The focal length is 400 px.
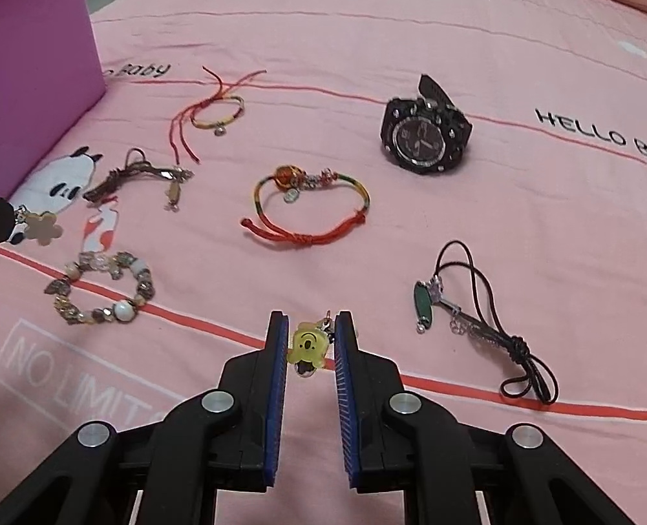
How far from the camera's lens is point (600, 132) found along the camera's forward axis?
0.993 feet

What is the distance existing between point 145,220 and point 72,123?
20.7cm

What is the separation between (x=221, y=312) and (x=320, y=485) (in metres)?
0.104

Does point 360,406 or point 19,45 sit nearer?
point 360,406

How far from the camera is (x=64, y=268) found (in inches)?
8.99

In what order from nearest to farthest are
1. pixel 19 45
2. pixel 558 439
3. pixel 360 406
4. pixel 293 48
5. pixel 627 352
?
pixel 360 406
pixel 558 439
pixel 627 352
pixel 19 45
pixel 293 48

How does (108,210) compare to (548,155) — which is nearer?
(108,210)

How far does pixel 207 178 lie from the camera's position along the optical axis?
0.272 m

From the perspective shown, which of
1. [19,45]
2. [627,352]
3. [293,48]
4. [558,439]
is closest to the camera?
[558,439]

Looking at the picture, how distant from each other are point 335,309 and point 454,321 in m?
0.062

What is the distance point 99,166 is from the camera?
0.289 meters

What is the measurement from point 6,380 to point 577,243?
375 millimetres

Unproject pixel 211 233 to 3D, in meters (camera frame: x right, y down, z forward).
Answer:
(-0.070, -0.018, 0.241)

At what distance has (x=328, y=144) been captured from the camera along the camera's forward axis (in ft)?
0.959

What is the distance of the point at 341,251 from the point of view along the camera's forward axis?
22.7 centimetres

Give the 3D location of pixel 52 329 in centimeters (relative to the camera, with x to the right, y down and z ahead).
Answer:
(-16.6, 4.4, 20.1)

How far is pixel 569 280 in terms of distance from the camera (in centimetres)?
20.7

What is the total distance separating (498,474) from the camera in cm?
6.7

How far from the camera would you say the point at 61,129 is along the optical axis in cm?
32.7

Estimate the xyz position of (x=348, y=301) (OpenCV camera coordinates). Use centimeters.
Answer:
(1.3, 2.0, 20.7)

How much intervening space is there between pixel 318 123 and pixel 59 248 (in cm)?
22.4

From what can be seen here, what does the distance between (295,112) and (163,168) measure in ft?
0.398

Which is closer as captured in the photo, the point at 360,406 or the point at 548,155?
the point at 360,406
